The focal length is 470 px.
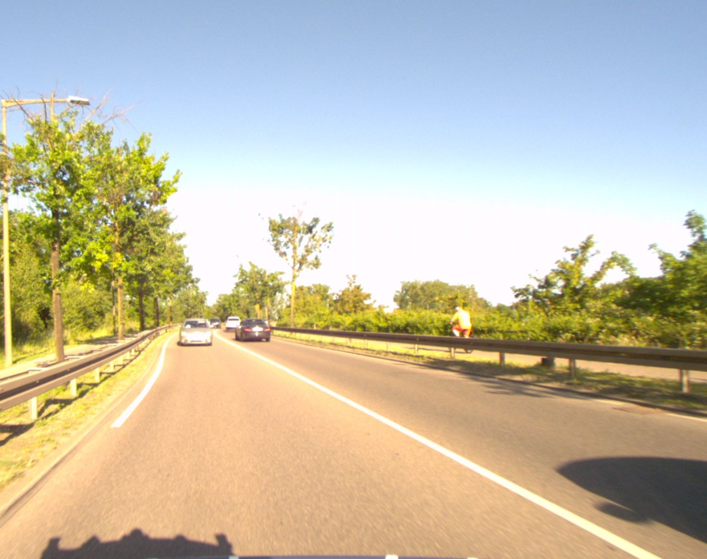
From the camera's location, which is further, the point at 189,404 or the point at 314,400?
the point at 314,400

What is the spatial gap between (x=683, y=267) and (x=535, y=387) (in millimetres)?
8162

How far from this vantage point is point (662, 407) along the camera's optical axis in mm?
8184

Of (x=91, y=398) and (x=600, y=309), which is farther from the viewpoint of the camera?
(x=600, y=309)

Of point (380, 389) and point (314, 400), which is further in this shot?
point (380, 389)

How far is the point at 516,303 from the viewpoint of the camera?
19.4 metres

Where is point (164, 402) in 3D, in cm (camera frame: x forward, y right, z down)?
(814, -359, 232)

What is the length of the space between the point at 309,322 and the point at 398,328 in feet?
58.3

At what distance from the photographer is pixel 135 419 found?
267 inches

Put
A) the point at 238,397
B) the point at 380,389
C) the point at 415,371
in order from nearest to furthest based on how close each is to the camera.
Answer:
the point at 238,397, the point at 380,389, the point at 415,371

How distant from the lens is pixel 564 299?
19437 millimetres

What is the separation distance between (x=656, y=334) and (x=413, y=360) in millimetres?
6021

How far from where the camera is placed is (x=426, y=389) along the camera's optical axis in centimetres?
1031

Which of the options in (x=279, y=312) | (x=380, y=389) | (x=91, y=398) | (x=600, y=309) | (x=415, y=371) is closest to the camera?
(x=91, y=398)

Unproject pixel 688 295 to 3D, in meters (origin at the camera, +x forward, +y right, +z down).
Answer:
(16.09, 9.03, 0.59)

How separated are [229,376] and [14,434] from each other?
6.84 meters

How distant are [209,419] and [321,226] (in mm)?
29176

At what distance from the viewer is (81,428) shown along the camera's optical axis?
5.75m

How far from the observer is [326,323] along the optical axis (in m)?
40.4

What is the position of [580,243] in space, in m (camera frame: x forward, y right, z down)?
(20.31, 7.95, -1.22)

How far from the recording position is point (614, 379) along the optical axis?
11283 mm

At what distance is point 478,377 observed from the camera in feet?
38.8

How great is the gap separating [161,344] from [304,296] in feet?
142
